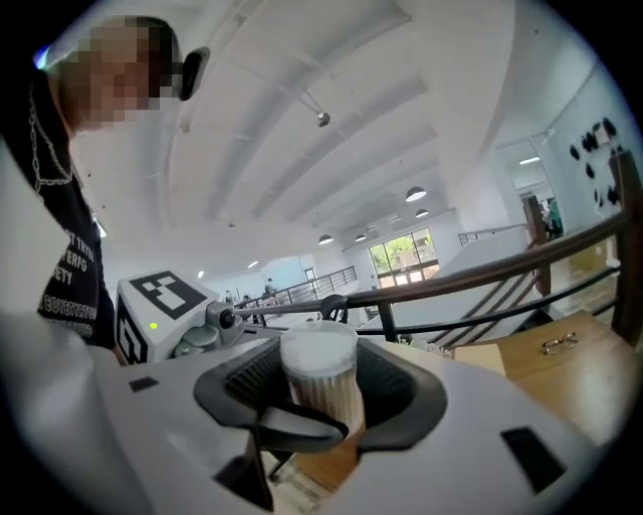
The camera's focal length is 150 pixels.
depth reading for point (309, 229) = 19 feet
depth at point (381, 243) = 20 feet
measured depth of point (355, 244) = 21 feet
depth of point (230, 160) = 7 feet
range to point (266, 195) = 13 feet
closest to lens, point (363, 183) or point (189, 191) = point (189, 191)
